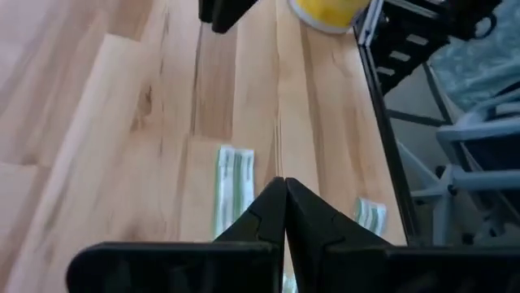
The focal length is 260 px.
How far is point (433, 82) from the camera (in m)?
2.093
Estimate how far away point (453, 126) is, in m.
0.962
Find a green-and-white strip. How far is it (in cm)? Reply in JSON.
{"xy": [236, 161], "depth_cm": 24.1}
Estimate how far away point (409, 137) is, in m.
1.655
